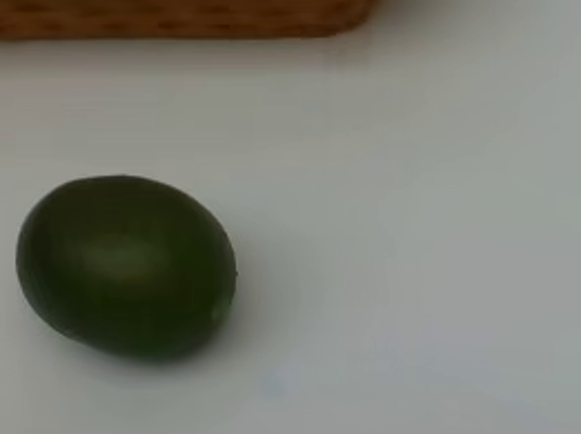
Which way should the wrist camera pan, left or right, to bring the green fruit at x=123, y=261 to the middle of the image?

left

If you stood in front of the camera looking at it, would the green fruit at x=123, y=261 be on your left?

no

